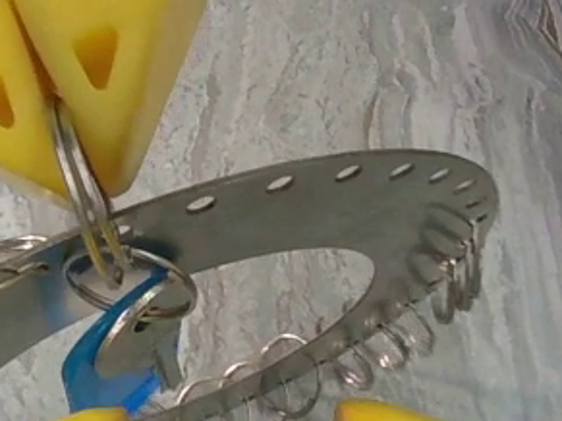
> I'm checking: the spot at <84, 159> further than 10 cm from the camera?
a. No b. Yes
a. No
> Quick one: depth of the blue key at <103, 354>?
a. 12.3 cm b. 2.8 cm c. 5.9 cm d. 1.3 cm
a. 12.3 cm
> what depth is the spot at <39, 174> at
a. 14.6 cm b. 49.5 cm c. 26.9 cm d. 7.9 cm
d. 7.9 cm
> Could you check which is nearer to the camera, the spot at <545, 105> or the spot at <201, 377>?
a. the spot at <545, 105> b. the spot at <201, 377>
b. the spot at <201, 377>
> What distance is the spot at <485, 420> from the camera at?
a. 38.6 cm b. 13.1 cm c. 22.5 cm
c. 22.5 cm
